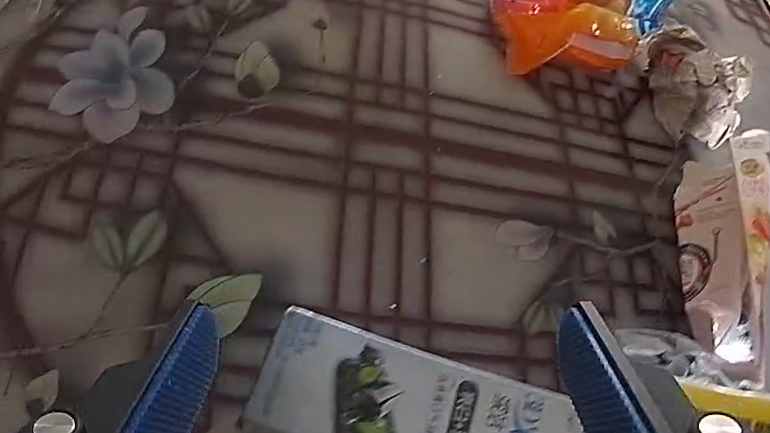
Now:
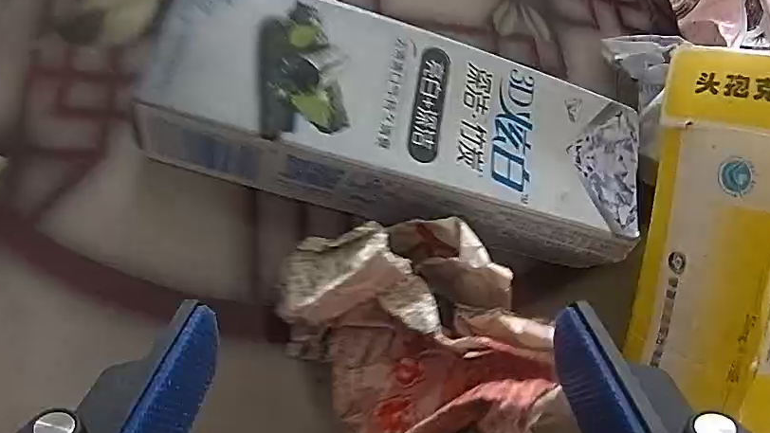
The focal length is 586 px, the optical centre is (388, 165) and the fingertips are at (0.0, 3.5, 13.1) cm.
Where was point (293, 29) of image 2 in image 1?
[362, 368]
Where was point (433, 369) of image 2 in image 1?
out of view
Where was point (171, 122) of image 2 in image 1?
[269, 432]
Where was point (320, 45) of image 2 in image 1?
[381, 382]
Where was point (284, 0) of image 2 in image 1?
[355, 343]
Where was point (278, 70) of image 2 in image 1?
[349, 402]
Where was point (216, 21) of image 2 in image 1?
[304, 359]
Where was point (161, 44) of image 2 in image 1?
[263, 376]
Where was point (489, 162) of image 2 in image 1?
out of view
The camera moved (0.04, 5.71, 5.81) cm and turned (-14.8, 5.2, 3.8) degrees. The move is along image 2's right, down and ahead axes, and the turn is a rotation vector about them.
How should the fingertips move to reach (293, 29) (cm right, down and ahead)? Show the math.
Match in image 1: (362, 368)
Lens distortion: too large to triangulate
Depth by eye ≈ 15.3 cm
Right of the camera = (x - centre x) * depth / focal length = (293 - 388) * 15.3 / 586 = -2.5 cm
Down from the camera = (y - centre y) * depth / focal length = (29 - 165) * 15.3 / 586 = -3.6 cm
From the fingertips = (right, down, depth) - fingertips = (-2.5, -3.6, 15.3) - (0.0, 3.5, 13.1) = (-2.5, -7.1, 2.2) cm
Would the fingertips close on that exact spot? no
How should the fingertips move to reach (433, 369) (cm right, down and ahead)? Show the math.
Match in image 1: out of view, so can't triangulate
Depth by eye ≈ 13.8 cm
Right of the camera ≈ 1.1 cm
Down from the camera ≈ 5.0 cm
From the fingertips = (right, down, depth) - fingertips = (1.1, 5.0, 13.8) - (0.0, 3.5, 13.1) = (1.1, 1.5, 0.7) cm
Would the fingertips close on that exact spot? maybe
